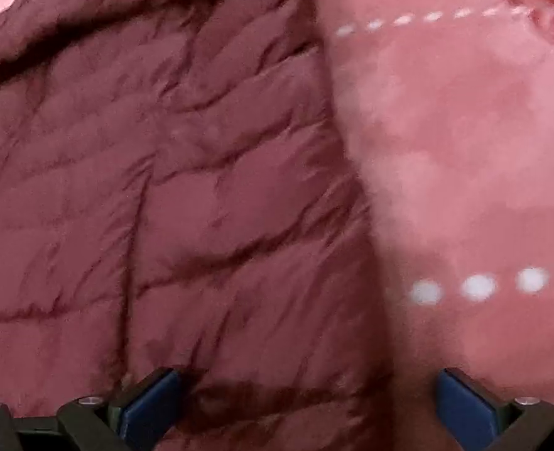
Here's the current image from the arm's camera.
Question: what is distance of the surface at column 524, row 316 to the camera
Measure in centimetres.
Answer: 13.7 centimeters

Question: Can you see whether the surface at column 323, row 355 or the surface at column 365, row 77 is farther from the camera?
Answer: The surface at column 365, row 77

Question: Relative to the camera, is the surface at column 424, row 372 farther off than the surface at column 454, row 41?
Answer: Nope

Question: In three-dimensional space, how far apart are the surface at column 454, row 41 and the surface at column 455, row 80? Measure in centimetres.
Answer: 2.9 centimeters

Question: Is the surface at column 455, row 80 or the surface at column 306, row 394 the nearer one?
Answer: The surface at column 306, row 394

